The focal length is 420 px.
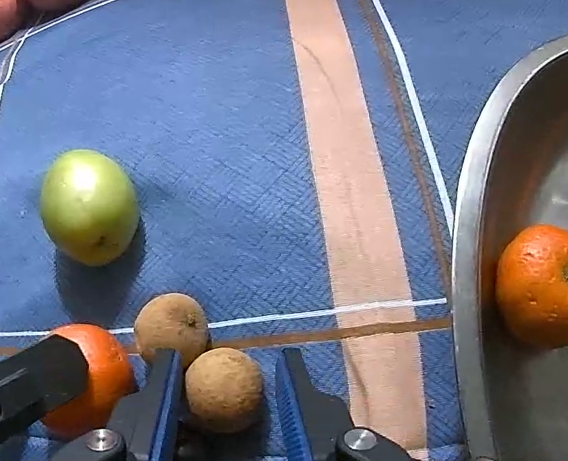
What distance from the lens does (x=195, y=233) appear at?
0.154 meters

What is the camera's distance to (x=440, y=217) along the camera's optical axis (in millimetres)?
142

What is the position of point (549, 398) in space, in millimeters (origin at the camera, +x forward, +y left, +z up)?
(112, -90, -52)

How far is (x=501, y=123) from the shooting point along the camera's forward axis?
0.119 metres

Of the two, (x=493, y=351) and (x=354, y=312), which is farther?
(x=354, y=312)

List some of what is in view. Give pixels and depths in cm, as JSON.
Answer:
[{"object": "brown round fruit", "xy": [224, 388], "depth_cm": 11.2}, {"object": "blue woven cloth", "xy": [197, 110], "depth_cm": 17.8}]

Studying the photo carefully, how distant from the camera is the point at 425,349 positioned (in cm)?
12.5

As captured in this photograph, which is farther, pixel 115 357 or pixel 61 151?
pixel 61 151

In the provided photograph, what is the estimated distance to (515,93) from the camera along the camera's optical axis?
0.400ft

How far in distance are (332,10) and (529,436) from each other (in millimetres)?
200

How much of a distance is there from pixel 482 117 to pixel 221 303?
4.22 inches

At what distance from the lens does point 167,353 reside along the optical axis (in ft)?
0.366

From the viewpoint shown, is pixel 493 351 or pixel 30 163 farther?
pixel 30 163

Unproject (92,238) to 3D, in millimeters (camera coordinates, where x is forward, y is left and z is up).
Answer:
(136, 66, -2)

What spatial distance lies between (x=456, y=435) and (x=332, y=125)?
4.73 inches

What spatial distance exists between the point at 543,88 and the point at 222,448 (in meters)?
0.169

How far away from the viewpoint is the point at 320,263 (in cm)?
14.2

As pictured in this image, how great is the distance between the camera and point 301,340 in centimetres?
13.4
